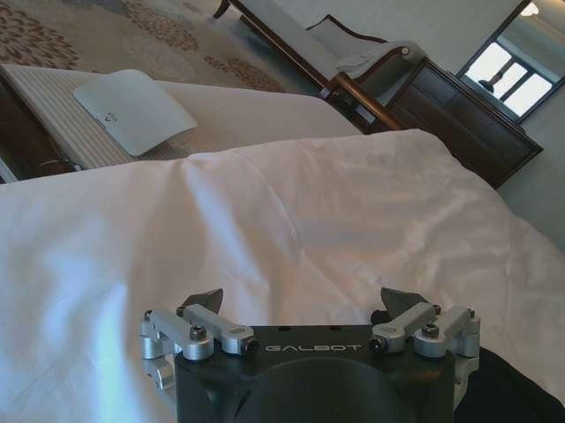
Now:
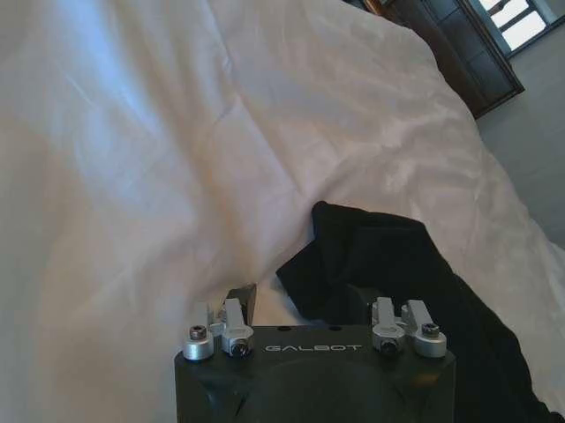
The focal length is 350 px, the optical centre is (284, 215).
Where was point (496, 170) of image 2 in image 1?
[529, 236]
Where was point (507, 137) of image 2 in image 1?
[541, 193]
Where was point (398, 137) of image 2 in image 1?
[422, 238]
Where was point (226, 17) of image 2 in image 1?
[288, 200]
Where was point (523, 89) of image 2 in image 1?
[541, 149]
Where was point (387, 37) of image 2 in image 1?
[397, 150]
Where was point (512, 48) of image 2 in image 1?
[519, 114]
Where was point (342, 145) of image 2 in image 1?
[377, 262]
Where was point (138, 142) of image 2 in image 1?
[261, 300]
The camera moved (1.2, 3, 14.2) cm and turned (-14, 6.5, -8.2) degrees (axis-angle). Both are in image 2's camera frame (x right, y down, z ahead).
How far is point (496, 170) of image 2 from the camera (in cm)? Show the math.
Match in image 1: (529, 236)
Lens distortion: small
With the camera's turn undone = (529, 236) rotated by (14, -6.5, 8.2) degrees = (476, 182)
Parallax in x = 476 - 496 = -20 px
Pixels from centre = 476 - 284 = 192 px
Depth = (focal length * move right - pixels from centre * move ahead) / parallax = (350 * 1.2 - 192 * 14.2) / (-20) = (420 - 2726.4) / (-20) = -2306.4 / (-20) = 115.3 cm
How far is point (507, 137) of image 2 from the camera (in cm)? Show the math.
Match in image 1: (541, 193)
Lens distortion: small
With the camera's turn undone = (541, 193) rotated by (14, -6.5, 8.2) degrees = (498, 143)
Parallax in x = 498 - 507 = -9 px, too small to triangulate
Estimated depth ~ 297.0 cm
